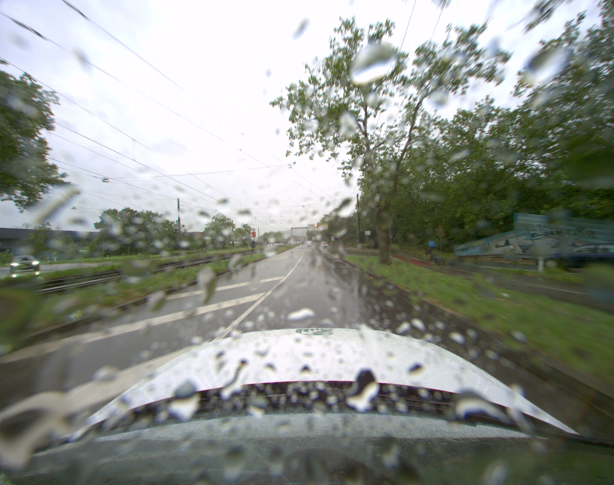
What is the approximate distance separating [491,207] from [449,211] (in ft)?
14.4

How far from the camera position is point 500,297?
5.97 meters

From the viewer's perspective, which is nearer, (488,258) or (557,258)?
(557,258)

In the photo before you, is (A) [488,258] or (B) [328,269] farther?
(B) [328,269]

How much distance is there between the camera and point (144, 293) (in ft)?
20.8

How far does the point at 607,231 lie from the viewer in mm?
14354

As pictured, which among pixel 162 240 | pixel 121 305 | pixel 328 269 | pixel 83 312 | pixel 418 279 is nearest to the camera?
pixel 83 312

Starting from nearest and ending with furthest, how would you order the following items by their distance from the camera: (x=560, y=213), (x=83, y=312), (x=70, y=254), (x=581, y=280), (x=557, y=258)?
(x=83, y=312) < (x=581, y=280) < (x=557, y=258) < (x=560, y=213) < (x=70, y=254)

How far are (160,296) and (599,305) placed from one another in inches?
439

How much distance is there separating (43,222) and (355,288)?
72825 mm

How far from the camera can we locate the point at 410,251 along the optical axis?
30334mm

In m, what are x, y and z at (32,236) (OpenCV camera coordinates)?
(-58.29, -0.87, 48.05)

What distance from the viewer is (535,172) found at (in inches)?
757

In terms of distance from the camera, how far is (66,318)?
4288 mm

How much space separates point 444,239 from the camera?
2687cm

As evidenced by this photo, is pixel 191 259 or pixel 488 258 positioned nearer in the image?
pixel 488 258

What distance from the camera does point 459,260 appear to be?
21175mm

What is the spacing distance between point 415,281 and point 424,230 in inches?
1071

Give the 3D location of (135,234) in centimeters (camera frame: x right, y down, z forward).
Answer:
(-4242, -159, 5555)

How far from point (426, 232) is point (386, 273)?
25652 millimetres

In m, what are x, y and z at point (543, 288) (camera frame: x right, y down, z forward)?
(7.37, 1.47, 7.28)

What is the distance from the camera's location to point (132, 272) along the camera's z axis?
13.1 metres

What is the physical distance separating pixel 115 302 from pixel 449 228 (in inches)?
1217
